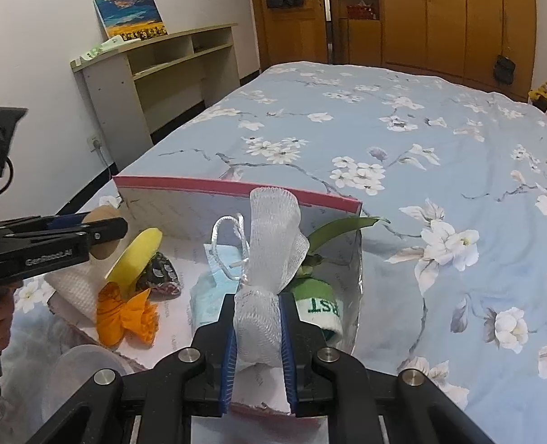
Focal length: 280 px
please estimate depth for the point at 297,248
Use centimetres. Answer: 13.5 centimetres or so.
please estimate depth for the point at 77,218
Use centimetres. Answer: 21.6 centimetres or so.
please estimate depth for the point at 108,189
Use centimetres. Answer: 45.1 centimetres or so.
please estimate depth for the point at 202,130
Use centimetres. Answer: 58.8 centimetres or so.
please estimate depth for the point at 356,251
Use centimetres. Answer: 23.8 centimetres or so.
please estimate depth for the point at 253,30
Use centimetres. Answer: 271.5 centimetres or so.
